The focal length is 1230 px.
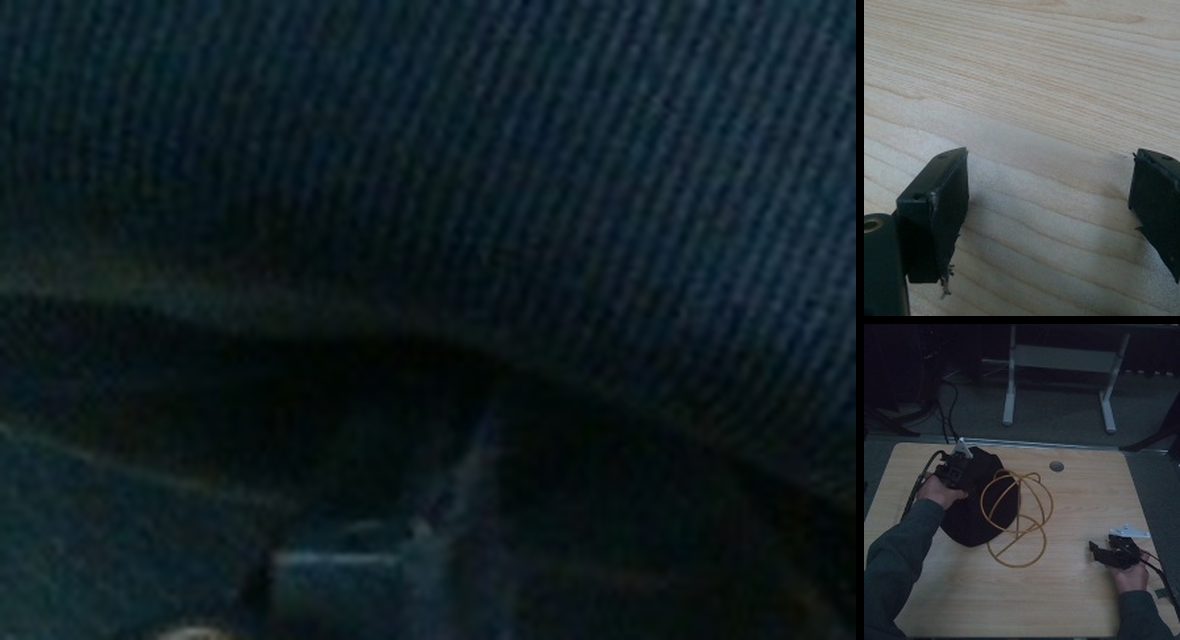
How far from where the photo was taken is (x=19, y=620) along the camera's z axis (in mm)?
183

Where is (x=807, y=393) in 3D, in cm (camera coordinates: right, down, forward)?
(2.1, 0.4, 6.5)

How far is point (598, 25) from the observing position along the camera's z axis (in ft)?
0.213

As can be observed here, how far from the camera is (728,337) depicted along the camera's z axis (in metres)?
0.066

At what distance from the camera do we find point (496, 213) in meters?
0.068

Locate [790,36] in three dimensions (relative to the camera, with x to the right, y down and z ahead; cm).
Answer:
(1.9, -1.5, 6.4)

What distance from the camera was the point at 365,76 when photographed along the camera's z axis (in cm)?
6.8

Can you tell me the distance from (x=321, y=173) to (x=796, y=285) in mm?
27

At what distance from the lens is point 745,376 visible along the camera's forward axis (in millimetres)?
66

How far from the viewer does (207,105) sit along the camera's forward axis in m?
0.072

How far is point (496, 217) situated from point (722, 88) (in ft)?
0.046

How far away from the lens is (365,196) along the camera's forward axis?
7.0cm

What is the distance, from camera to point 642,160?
6.5 cm

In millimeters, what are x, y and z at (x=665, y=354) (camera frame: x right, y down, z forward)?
(13, 2, 67)
